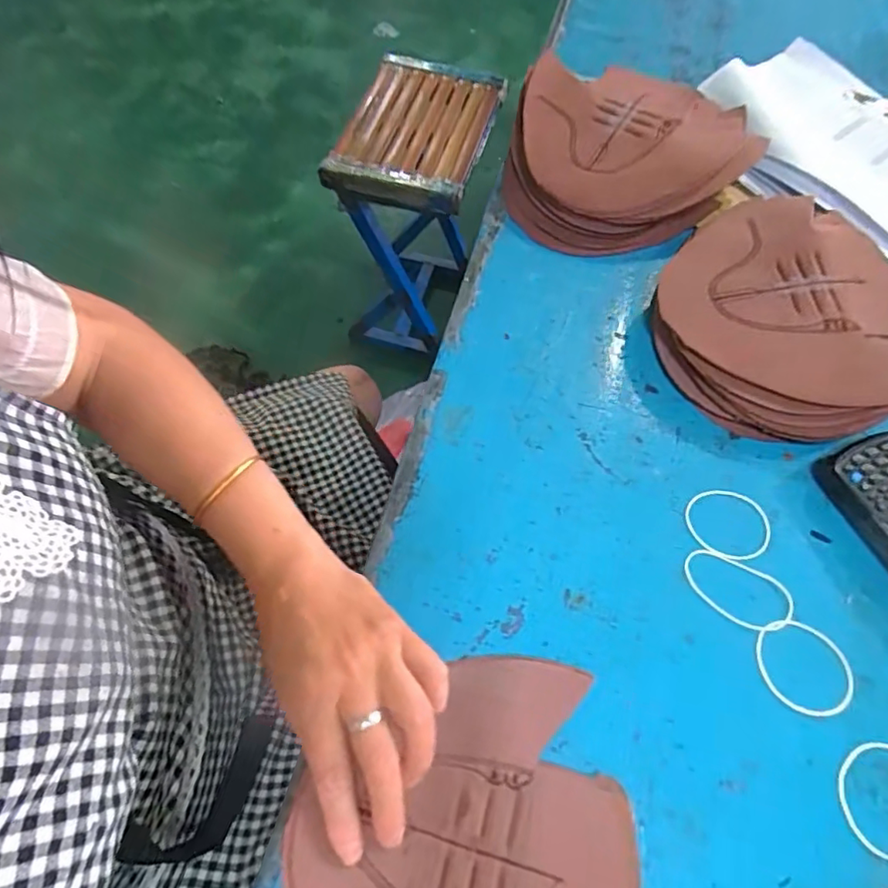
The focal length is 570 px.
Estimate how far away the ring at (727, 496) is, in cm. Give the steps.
Endpoints: (685, 525), (771, 525)
Physical size ≈ 5.8 cm
Size in the image = 771 − 685 = 86 px
Depth = focal length × physical size / size in the image = 570 × 5.8 / 86 = 38.4 cm
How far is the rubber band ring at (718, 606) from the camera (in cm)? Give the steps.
Endpoints: (683, 563), (792, 618)
Physical size ≈ 7.8 cm
Size in the image = √((792 − 683)² + (618 − 563)²) = 122 px
Depth = focal length × physical size / size in the image = 570 × 7.8 / 122 = 36.4 cm
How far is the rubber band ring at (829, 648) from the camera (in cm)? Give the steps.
Endpoints: (757, 668), (852, 668)
Physical size ≈ 5.7 cm
Size in the image = 852 − 757 = 95 px
Depth = focal length × physical size / size in the image = 570 × 5.7 / 95 = 34.2 cm
